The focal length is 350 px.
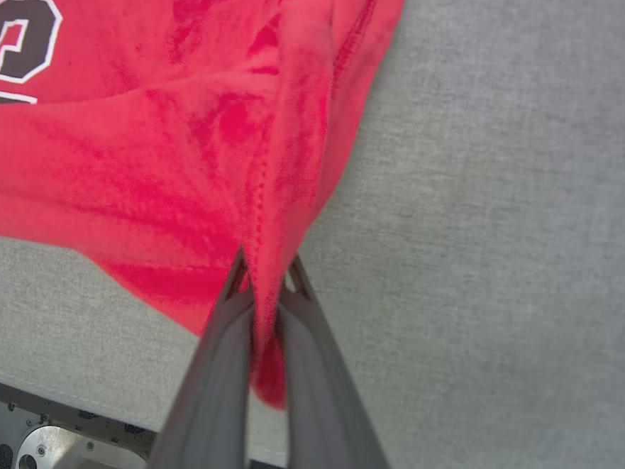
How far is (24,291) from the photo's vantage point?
0.153m

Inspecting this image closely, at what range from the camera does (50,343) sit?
0.512 ft

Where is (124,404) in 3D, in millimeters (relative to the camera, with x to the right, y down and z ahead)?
(-91, 83, 159)

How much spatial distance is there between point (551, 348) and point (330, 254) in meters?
0.094

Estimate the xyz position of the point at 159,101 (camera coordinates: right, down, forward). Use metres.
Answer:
(-0.062, -0.054, 0.133)

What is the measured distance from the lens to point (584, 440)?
0.501ft

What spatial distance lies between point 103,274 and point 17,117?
8.0 centimetres

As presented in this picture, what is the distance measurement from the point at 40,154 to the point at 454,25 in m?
0.184

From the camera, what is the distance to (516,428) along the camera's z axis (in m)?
0.153

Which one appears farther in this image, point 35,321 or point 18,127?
point 35,321

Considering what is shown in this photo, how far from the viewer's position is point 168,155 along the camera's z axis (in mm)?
135

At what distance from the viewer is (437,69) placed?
145 mm

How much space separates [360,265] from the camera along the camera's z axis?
147 mm

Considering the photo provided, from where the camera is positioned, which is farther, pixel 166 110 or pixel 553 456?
pixel 553 456

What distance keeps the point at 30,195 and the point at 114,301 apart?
0.064 m

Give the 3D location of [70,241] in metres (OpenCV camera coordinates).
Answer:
(-0.112, 0.003, 0.147)

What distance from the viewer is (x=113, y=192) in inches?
5.62

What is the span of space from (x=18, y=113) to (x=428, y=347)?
0.203 meters

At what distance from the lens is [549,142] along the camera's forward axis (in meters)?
0.146

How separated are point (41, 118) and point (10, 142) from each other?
19 mm
